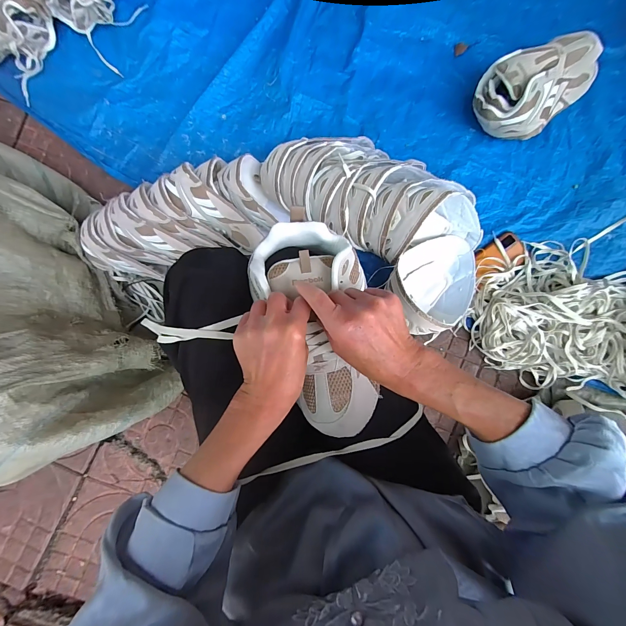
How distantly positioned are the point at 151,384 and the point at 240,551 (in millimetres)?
377

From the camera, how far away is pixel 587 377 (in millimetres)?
638

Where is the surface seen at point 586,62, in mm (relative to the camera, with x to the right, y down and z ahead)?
(553, -506, 609)

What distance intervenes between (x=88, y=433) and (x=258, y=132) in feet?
2.390

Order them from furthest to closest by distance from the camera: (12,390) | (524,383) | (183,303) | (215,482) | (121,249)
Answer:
1. (524,383)
2. (121,249)
3. (12,390)
4. (183,303)
5. (215,482)

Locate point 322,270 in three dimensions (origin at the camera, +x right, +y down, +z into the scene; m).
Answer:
(0.011, -0.047, 0.336)

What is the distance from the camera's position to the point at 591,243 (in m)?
0.675

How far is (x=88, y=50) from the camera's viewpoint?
753 mm

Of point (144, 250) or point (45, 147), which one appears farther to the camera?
point (45, 147)

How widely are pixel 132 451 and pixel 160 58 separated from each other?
97.1 centimetres

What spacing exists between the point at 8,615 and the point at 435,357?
1.038 metres

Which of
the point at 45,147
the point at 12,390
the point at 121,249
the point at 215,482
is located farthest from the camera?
the point at 45,147

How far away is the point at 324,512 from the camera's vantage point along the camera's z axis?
32.4cm

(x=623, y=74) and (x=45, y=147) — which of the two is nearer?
(x=623, y=74)

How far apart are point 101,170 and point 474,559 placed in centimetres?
99.6

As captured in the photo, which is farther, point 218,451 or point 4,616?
point 4,616

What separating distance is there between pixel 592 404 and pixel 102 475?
1.072 metres

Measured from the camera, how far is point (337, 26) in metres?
0.738

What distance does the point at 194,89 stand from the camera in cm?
75.8

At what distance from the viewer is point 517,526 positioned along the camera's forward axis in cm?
27.0

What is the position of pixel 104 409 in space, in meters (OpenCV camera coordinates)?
(-0.368, 0.170, 0.533)

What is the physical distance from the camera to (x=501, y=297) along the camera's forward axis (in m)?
0.647

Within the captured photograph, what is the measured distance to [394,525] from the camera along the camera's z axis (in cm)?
28.0
